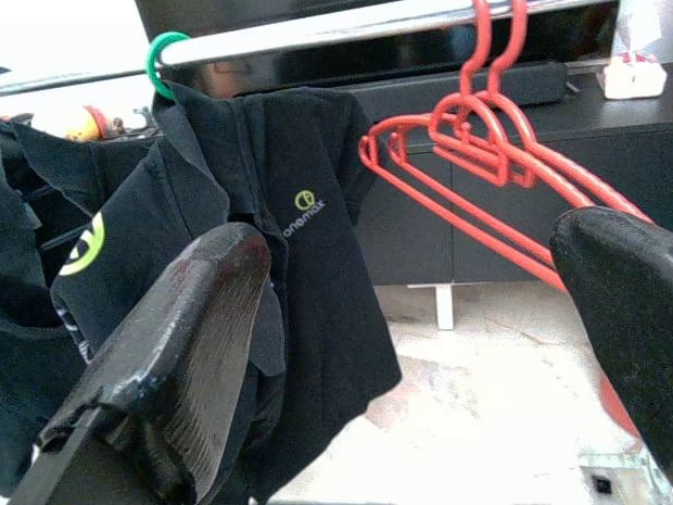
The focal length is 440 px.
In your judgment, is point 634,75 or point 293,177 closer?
point 293,177

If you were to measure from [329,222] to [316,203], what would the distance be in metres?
0.028

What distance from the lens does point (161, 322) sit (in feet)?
0.210

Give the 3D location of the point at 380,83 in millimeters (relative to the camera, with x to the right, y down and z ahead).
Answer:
(91, -347, 891)

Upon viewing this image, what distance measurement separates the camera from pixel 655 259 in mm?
70

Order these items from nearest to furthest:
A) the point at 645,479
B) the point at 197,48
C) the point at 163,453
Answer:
the point at 163,453 → the point at 197,48 → the point at 645,479

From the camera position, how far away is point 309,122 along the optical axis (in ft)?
1.326

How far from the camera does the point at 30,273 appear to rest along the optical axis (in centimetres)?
43.7

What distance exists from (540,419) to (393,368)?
49.3 cm

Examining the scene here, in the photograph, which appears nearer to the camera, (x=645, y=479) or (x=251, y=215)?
(x=251, y=215)

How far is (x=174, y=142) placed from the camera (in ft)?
1.061

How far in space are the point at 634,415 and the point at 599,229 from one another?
0.114 feet

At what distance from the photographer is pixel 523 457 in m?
0.837

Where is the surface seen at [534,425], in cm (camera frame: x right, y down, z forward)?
(40.7, 35.4, 88.9)

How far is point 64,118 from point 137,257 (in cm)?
110.4

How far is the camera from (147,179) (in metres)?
0.344

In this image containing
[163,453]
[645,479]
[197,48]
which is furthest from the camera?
[645,479]

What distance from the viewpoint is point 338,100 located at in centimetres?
41.6

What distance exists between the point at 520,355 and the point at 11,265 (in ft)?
3.279

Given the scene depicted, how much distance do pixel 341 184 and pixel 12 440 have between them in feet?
1.519

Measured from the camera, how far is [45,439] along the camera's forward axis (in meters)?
0.059

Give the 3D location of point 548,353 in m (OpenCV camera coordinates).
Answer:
(0.505, 0.240, 1.029)

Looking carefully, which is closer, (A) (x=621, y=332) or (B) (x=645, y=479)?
(A) (x=621, y=332)
